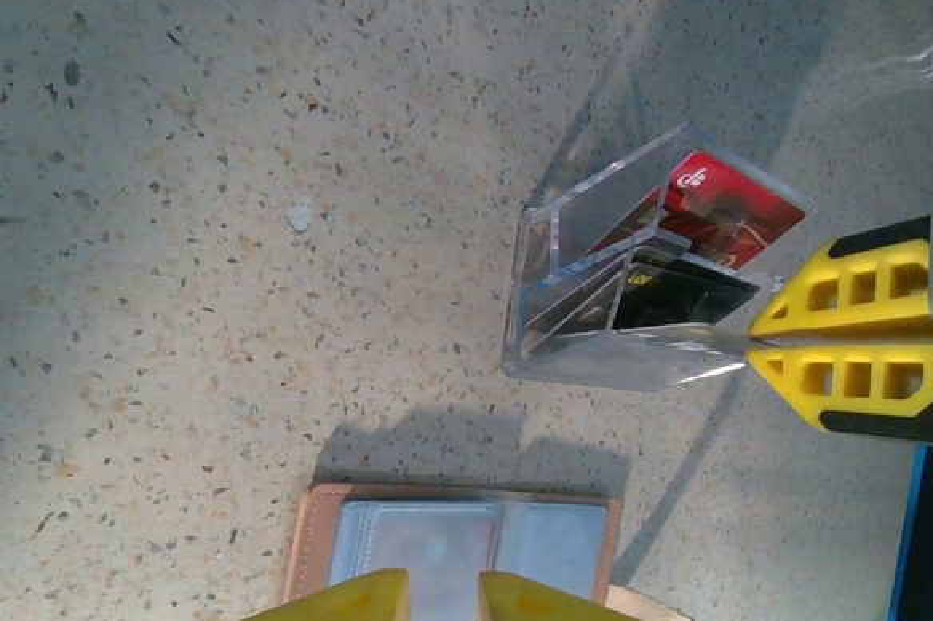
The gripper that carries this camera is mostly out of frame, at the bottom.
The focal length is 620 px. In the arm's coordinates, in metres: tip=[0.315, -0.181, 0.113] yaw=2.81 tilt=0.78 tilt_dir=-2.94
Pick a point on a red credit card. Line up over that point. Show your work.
Red credit card: pixel (716, 208)
Going straight down, the gripper lands at: (205, 469)
Error right in the image ~ 0.167 m
Error up in the image ~ 0.081 m
Image right, in the arm's axes = (cos(yaw), sin(yaw)) = (cos(2.81), sin(2.81)) = (-0.946, 0.326)
Image up, in the arm's axes = (-sin(yaw), cos(yaw)) = (-0.326, -0.946)
Move = error right * image right + error up * image up = 0.167 * (-0.946, 0.326) + 0.081 * (-0.326, -0.946) = (-0.184, -0.022) m
New position = tip + move = (0.315, -0.181) + (-0.184, -0.022) = (0.131, -0.203) m
Length of the move = sqrt((-0.184)**2 + (-0.022)**2) = 0.185 m
Lined up to begin with (within 0.02 m)? 0.185 >= 0.02, so no
